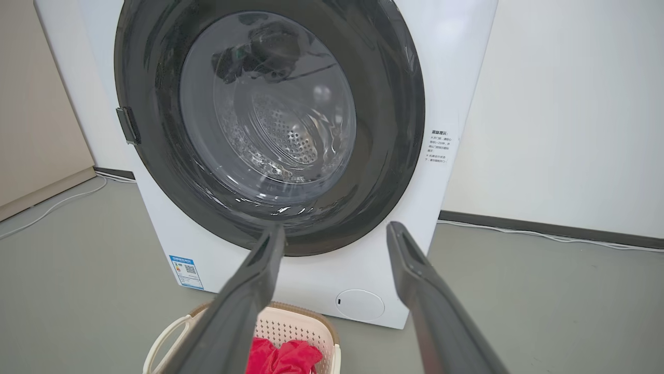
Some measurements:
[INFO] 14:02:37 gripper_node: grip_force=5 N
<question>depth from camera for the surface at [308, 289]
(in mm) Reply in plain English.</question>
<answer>About 626 mm from the camera.</answer>
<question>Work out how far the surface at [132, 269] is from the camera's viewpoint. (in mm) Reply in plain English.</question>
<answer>Its depth is about 761 mm.</answer>
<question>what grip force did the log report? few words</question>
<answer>5 N</answer>
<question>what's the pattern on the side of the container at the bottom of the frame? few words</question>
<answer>rows of small holes</answer>
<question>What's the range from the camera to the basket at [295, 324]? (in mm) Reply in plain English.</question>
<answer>The basket at [295, 324] sits about 515 mm away.</answer>
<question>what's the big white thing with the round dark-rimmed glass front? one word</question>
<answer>Washer</answer>
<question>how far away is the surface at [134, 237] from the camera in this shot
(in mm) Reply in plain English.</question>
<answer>I'd estimate 870 mm.</answer>
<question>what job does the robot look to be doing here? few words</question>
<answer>doing laundry</answer>
